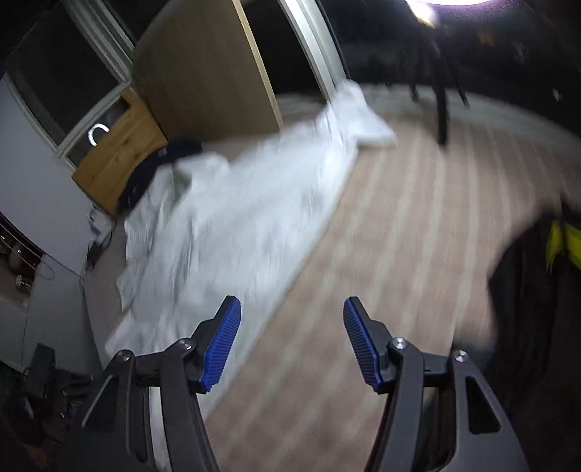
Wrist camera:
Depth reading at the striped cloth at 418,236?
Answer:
Approx. 21.0 cm.
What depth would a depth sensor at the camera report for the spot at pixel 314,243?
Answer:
Approx. 25.2 cm.
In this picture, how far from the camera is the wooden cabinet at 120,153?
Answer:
Approx. 57.2 cm.
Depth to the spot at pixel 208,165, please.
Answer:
Approx. 36.0 cm.
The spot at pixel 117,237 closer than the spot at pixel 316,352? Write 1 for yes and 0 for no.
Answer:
0
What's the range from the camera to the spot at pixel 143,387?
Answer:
Approx. 5.9 cm.
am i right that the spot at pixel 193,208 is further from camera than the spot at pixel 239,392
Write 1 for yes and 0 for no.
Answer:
1
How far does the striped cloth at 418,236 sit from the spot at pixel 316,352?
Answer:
Approx. 15.8 cm.
